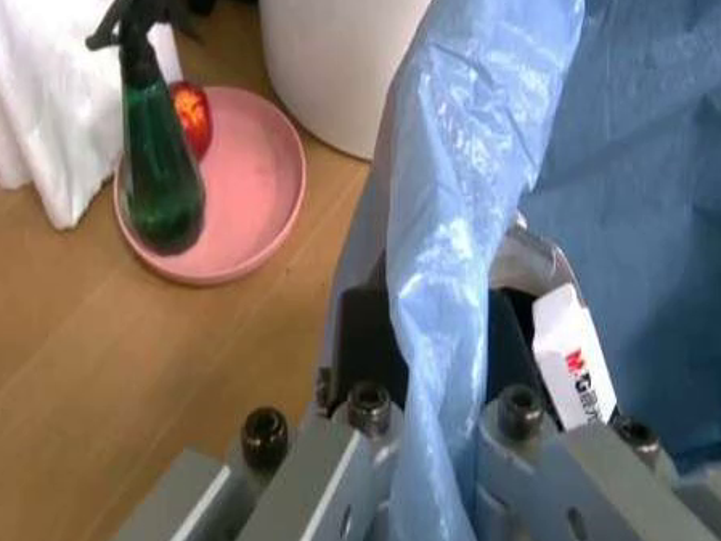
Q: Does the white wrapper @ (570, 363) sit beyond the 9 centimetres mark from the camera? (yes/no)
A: Yes.
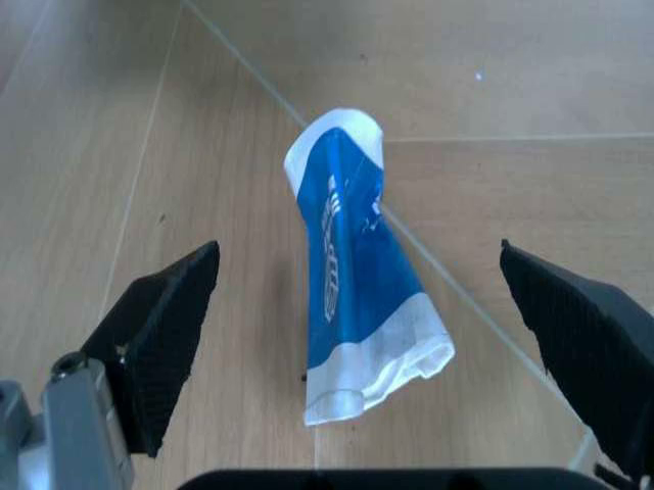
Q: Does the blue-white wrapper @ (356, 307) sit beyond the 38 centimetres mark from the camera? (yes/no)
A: No.
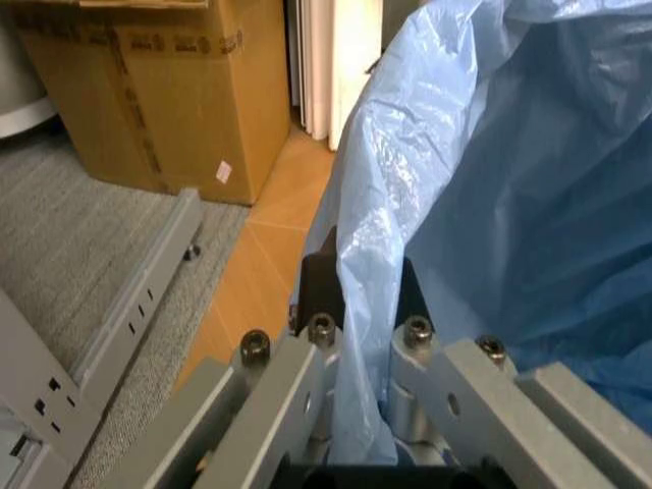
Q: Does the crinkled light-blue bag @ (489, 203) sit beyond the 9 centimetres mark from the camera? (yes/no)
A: Yes.
